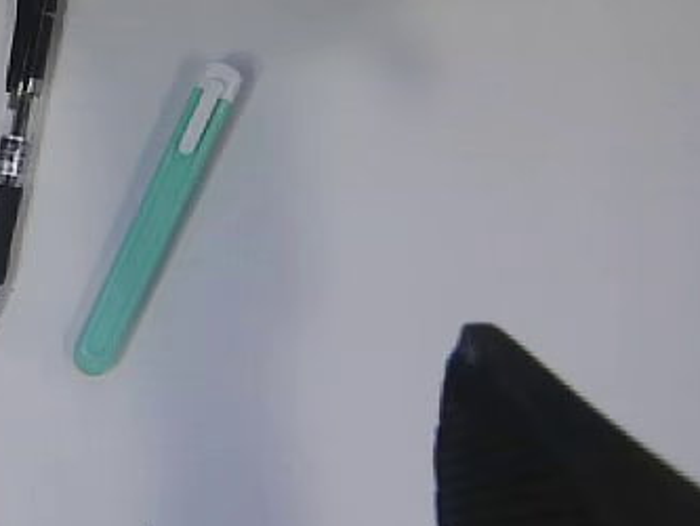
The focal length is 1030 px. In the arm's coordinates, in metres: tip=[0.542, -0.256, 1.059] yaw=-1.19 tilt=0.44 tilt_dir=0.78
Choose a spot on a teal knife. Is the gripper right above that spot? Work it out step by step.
Teal knife: pixel (158, 219)
Going straight down, the gripper lands at: (312, 192)
Offset right in the picture ≈ -0.057 m
Offset up in the picture ≈ -0.010 m
Picture right, in the arm's axes = (cos(yaw), sin(yaw)) = (cos(-1.19), sin(-1.19)) = (0.372, -0.928)
Picture up, in the arm's axes = (-sin(yaw), cos(yaw)) = (0.928, 0.372)
Move = offset right × picture right + offset up × picture up = -0.057 × (0.372, -0.928) + (-0.010) × (0.928, 0.372) = (-0.030, 0.049) m
Goal = tip + move = (0.542, -0.256) + (-0.030, 0.049) = (0.512, -0.207) m
Distance to move = √((-0.030)² + 0.049²) = 0.057 m
Lined up (within 0.02 m)? 0.057 ≥ 0.02, so no
